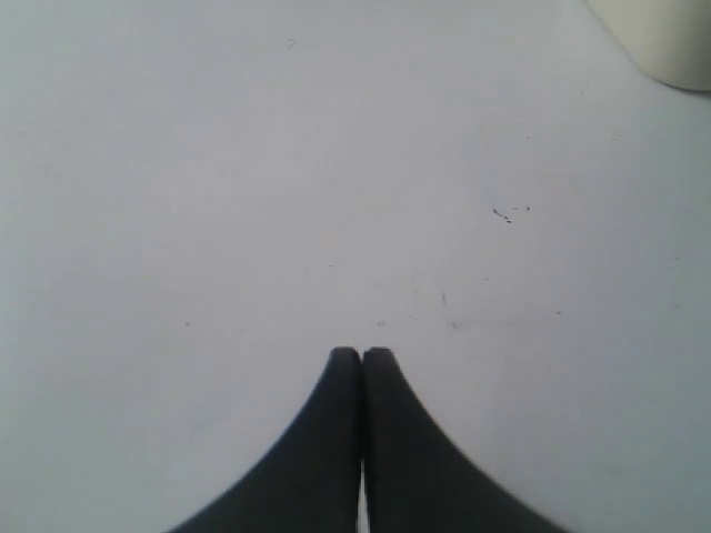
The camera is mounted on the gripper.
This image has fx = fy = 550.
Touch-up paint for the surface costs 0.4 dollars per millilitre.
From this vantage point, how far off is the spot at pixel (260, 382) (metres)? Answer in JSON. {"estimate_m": 0.23}
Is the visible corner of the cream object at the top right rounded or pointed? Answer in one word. Rounded
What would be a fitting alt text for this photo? A dark two-fingered gripper over a scuffed pale surface, with part of another object at the edge of the view.
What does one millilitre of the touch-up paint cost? One millilitre of the touch-up paint costs 0.4 dollars.
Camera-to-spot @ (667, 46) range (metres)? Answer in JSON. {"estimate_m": 0.36}
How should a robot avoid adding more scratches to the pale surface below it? It should keep its fingertips clear of the surface and avoid dragging anything across it.
